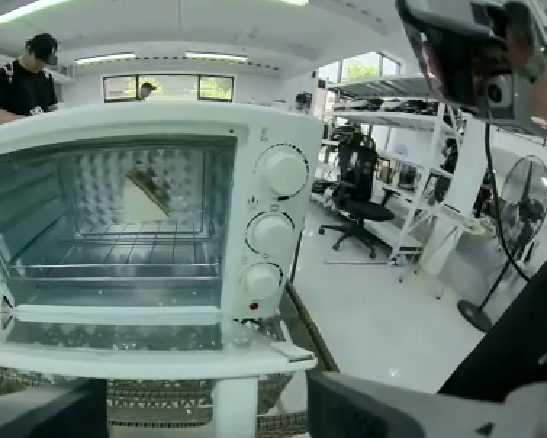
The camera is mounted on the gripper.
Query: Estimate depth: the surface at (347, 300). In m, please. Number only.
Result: 1.554
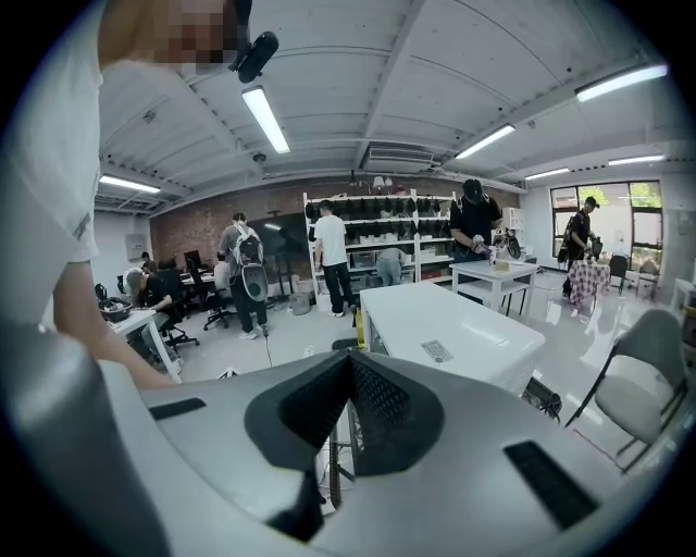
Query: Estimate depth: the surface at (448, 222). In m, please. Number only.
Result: 3.188
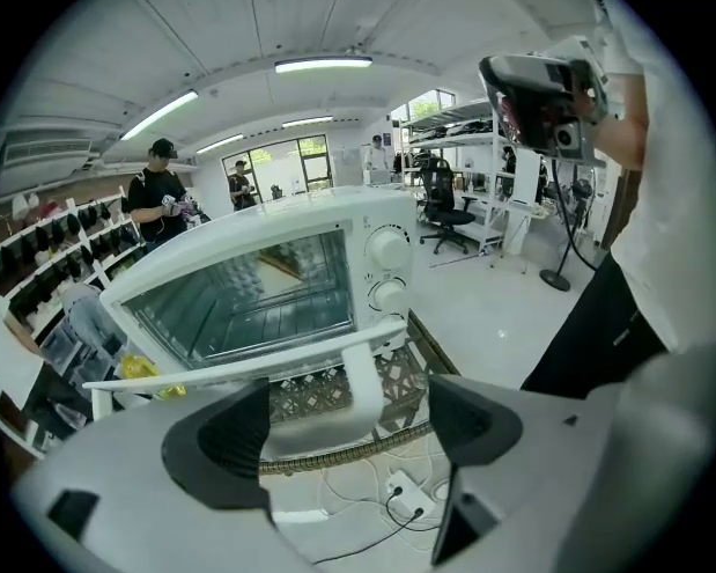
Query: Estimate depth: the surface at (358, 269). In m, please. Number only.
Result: 0.192
